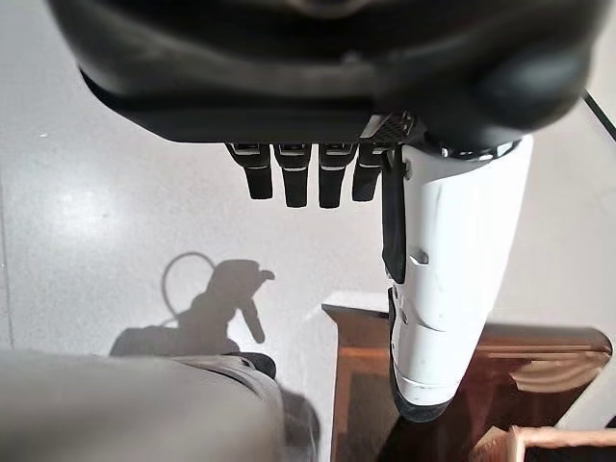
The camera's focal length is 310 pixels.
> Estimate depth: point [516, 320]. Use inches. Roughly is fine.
32 inches
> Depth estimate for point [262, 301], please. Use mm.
632 millimeters
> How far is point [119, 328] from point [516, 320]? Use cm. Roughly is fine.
90 centimeters
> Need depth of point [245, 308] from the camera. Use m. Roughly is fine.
0.62 meters
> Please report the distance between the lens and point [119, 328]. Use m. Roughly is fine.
0.55 meters
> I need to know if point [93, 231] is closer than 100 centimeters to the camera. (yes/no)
Yes
